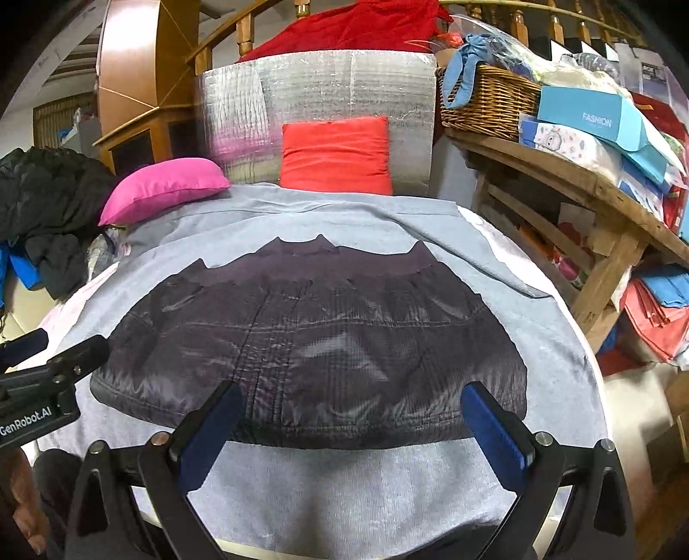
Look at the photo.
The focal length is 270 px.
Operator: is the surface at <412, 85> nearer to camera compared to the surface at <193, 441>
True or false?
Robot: false
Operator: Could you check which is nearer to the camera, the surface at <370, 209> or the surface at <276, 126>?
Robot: The surface at <370, 209>.
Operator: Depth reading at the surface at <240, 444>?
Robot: 8.9 inches from the camera.
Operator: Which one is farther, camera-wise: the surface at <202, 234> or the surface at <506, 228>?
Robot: The surface at <506, 228> is farther.
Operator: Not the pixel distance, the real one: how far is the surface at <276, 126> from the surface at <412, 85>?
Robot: 22.0 inches or so.
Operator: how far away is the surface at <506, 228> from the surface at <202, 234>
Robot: I get 41.1 inches.
